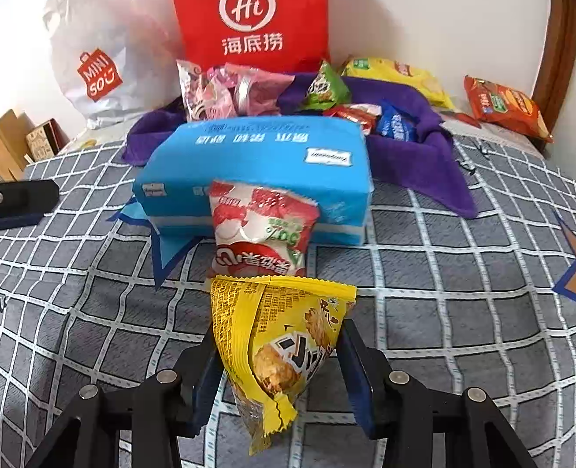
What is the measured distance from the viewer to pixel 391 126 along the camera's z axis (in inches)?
9.50

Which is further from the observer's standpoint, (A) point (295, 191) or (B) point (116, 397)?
(A) point (295, 191)

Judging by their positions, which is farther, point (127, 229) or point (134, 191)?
point (127, 229)

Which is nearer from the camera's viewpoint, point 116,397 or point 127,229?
point 116,397

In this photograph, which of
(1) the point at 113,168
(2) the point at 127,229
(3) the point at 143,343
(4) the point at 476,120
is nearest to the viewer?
(3) the point at 143,343

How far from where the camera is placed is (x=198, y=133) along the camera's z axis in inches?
7.31

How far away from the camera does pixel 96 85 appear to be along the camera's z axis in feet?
1.11

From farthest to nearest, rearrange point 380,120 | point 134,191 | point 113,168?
point 113,168
point 380,120
point 134,191

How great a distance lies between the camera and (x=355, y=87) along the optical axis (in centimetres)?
34.4

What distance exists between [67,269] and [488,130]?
574 millimetres

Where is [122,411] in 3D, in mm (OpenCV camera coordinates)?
(-50, 52, 57)

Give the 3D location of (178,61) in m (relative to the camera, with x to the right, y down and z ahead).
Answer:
(-0.134, -0.220, 0.270)

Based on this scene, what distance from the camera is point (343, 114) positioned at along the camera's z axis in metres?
0.26

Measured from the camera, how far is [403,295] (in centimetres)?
15.4

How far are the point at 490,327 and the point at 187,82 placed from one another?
0.38m

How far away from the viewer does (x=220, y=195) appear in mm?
151

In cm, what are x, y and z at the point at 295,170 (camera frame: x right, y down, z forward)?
(0.5, -3.6, 15.1)

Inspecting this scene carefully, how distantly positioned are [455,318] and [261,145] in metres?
0.17

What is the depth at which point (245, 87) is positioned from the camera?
0.25 metres

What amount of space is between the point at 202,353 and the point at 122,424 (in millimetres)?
40

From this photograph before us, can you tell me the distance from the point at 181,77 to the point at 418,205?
0.982 feet

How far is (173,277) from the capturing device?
0.17 m

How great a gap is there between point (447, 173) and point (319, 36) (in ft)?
0.89
